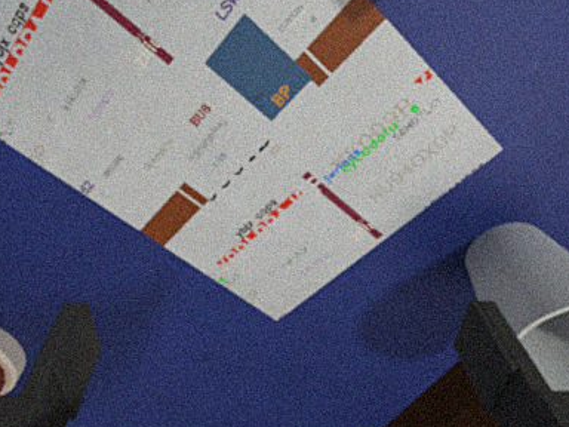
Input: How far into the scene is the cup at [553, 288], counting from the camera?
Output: Depth: 25.5 centimeters.
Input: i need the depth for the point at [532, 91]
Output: 26.9 centimeters from the camera.
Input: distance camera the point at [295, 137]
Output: About 27.8 centimeters from the camera.
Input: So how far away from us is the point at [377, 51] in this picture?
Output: 25.2 centimeters or so.
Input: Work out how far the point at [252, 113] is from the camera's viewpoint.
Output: That's 26.8 centimeters.
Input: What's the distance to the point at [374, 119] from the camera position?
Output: About 27.4 centimeters from the camera.
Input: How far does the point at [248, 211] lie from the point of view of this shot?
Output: It's about 30.7 centimeters away.
